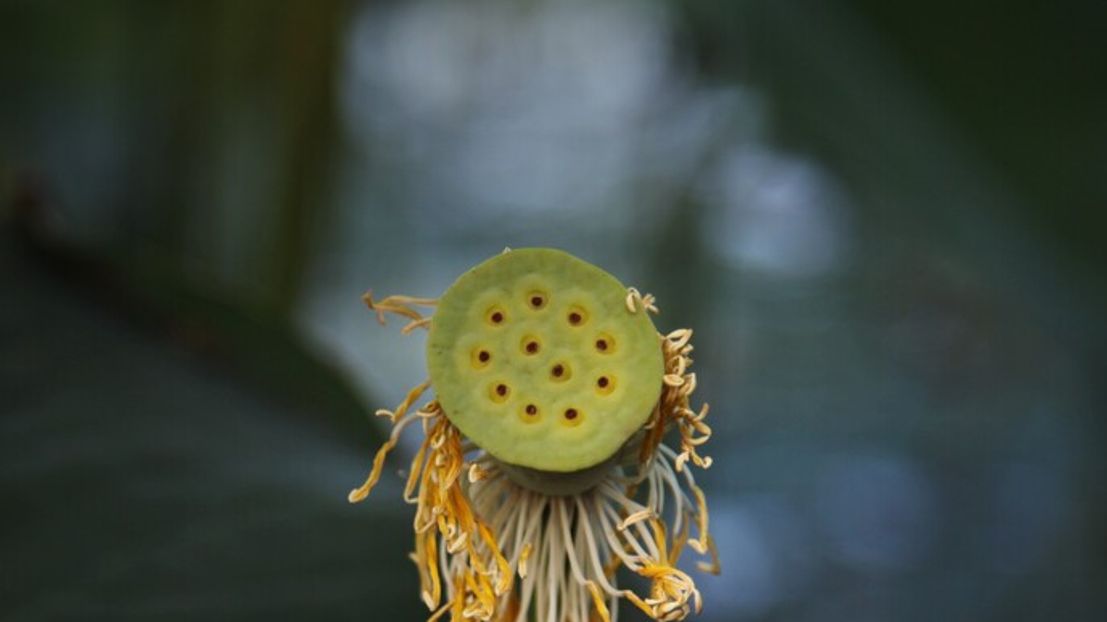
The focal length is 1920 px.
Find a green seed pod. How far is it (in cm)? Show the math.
Pixel: (546, 365)
Edge pixels: (469, 272), (617, 455)
Size in pixels = √((617 - 469)² + (455 - 272)²) = 235 px
True size ≈ 3.5 cm
Distance from the camera = focal length · true size / size in pixels = 1920 · 3.5 / 235 = 28.6 cm
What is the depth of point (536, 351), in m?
0.286
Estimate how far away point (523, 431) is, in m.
0.284
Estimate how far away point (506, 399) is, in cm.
28.5
